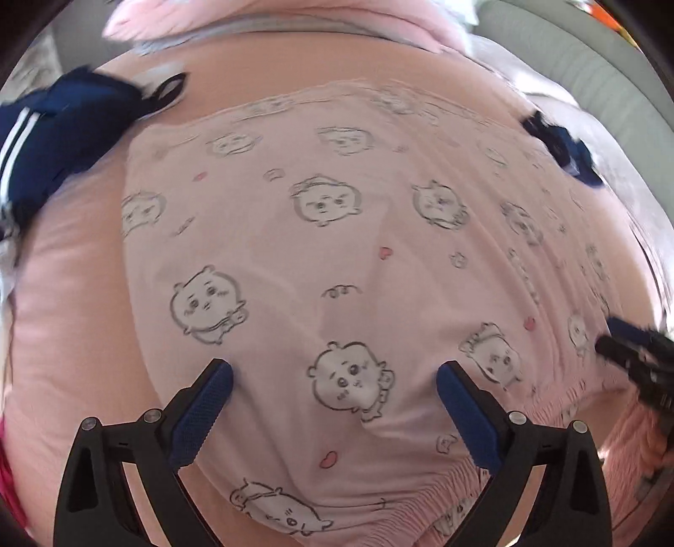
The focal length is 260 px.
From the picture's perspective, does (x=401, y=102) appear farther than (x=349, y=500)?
Yes

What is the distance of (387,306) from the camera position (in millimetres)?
107

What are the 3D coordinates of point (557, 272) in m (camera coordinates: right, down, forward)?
(0.151, -0.010, 0.128)

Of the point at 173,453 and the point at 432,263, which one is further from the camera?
the point at 432,263

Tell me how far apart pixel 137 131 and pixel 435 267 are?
274 millimetres

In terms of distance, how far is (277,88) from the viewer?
19.2cm

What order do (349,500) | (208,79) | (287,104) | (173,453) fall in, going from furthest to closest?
(208,79) → (287,104) → (349,500) → (173,453)

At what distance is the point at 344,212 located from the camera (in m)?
0.127

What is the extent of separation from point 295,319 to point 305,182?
0.252 feet

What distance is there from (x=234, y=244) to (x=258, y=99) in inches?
6.39

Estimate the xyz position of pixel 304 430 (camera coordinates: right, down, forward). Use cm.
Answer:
(-1.1, 5.5, 8.9)

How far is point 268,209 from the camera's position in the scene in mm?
125

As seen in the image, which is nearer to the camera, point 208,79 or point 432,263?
point 432,263

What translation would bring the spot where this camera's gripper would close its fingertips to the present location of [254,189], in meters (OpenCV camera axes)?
(-0.043, -0.088, 0.000)

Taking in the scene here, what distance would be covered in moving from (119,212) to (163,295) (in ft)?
0.267

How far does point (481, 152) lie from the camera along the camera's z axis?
0.168 m

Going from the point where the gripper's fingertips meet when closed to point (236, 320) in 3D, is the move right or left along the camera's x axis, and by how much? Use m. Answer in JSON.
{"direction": "left", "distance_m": 0.040}

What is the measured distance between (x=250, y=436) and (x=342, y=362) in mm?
48

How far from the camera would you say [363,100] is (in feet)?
0.602

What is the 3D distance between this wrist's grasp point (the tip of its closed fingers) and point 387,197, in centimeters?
8.9

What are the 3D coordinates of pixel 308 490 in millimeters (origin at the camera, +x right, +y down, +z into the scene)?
(-10, 81, 80)

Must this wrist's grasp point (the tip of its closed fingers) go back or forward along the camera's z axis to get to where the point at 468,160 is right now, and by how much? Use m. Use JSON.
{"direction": "forward", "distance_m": 0.028}

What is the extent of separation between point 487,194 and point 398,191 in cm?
6.7

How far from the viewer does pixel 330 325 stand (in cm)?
10.3

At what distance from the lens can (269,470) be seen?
0.082 metres

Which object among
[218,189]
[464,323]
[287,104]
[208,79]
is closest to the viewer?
[464,323]

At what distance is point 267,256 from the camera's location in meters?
0.115
